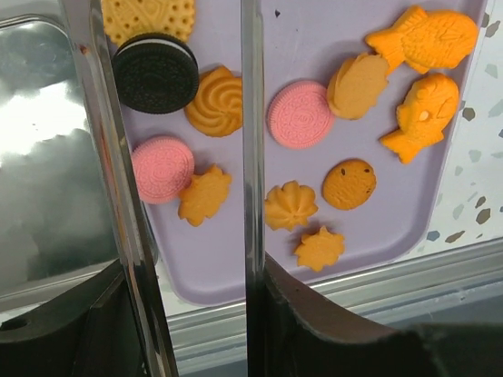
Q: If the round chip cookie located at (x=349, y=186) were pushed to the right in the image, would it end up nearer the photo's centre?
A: no
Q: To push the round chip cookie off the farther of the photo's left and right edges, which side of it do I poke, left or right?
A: right
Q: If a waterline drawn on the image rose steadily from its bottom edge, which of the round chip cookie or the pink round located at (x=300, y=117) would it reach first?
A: the round chip cookie
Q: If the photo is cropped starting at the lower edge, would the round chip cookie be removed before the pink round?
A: yes
